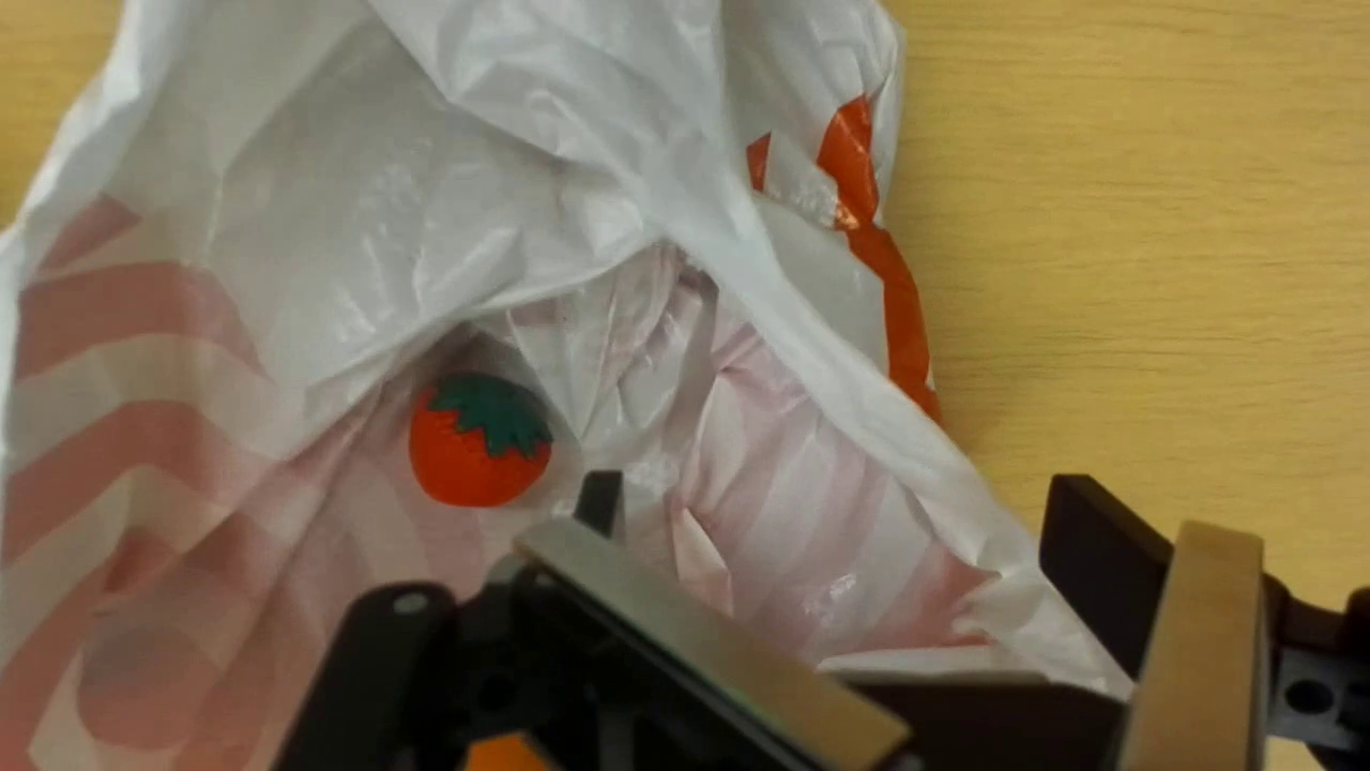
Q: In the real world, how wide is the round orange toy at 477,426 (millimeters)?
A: 44 mm
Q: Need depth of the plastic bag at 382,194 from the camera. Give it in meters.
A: 0.252 m
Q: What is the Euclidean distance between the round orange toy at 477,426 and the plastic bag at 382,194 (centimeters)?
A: 8.1 cm
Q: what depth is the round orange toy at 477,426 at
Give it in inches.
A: 9.7 in
